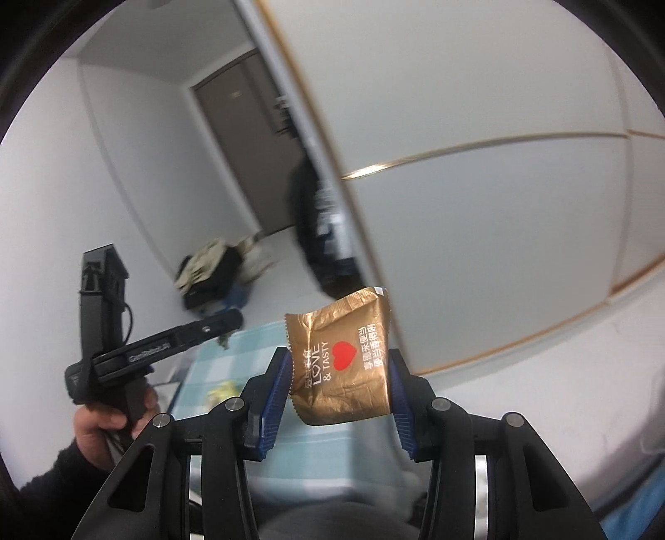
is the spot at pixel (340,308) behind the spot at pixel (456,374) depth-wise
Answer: no
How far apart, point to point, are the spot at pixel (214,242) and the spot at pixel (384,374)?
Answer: Just about 1770 millimetres.
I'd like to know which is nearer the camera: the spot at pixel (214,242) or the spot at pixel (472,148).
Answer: The spot at pixel (472,148), I think.
